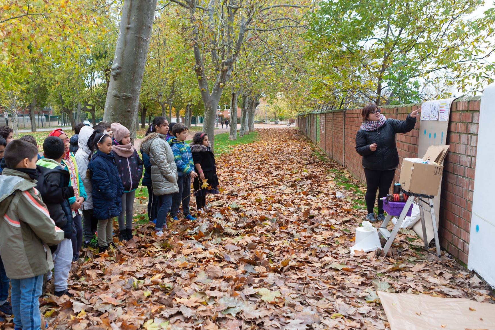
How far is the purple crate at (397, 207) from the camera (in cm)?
546.5
